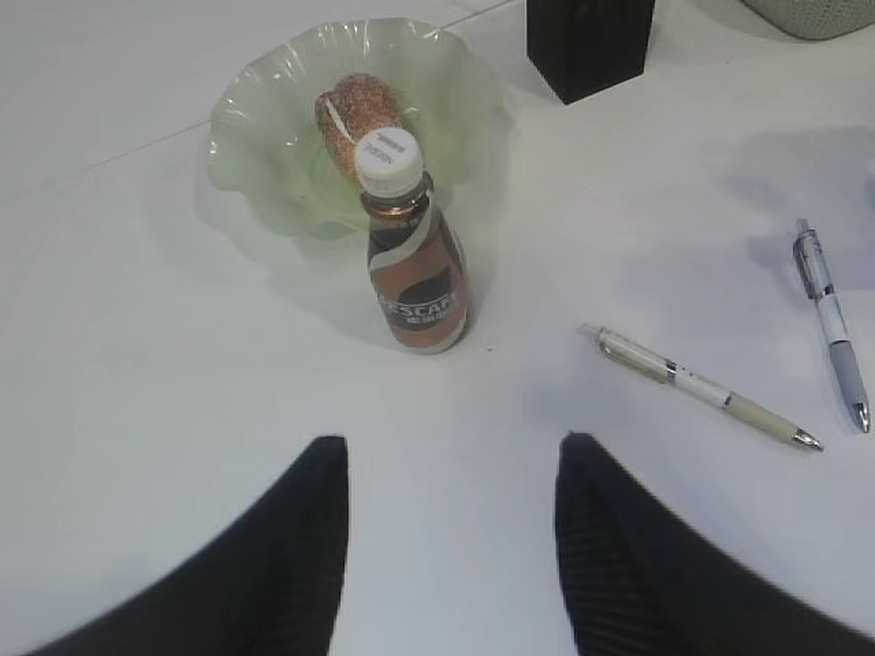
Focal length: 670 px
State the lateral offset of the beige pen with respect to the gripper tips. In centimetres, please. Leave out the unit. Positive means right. 11.1
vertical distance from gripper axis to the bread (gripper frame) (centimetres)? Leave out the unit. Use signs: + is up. 3.4
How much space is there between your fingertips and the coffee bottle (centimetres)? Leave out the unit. 24.3
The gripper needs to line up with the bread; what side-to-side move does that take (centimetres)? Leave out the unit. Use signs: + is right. -6.1
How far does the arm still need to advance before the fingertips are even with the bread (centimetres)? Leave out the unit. 39.8
